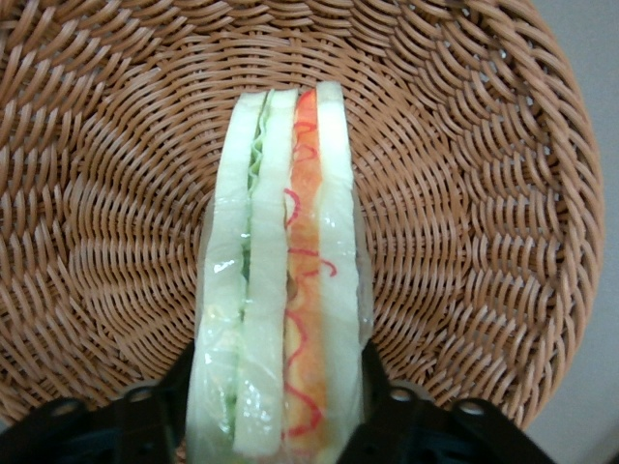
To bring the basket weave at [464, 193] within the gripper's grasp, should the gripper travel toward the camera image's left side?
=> no
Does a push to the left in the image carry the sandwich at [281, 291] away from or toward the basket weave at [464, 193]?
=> away from
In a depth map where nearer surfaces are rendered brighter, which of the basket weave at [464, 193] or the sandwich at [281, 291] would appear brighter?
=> the sandwich
